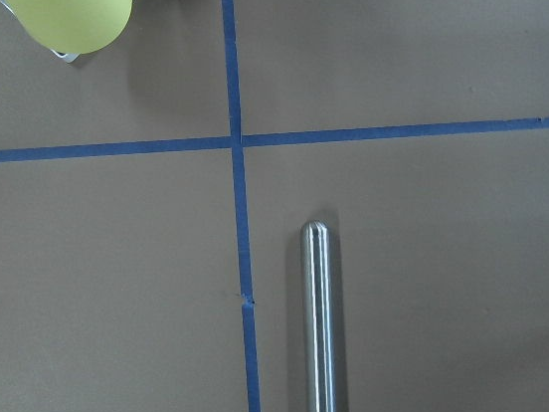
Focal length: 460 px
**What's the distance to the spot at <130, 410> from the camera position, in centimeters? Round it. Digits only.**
39

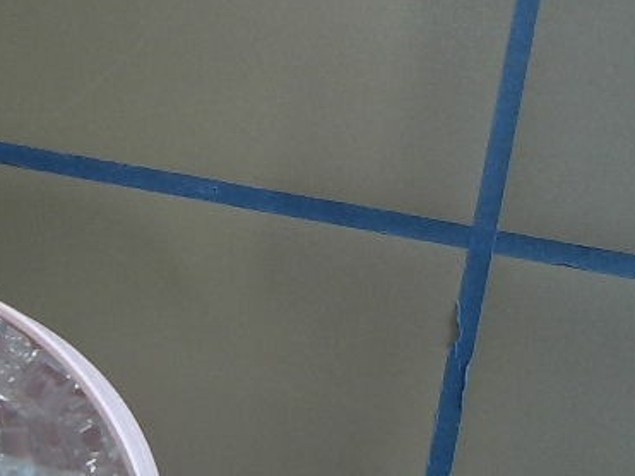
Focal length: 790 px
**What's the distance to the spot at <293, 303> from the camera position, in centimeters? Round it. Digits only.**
34

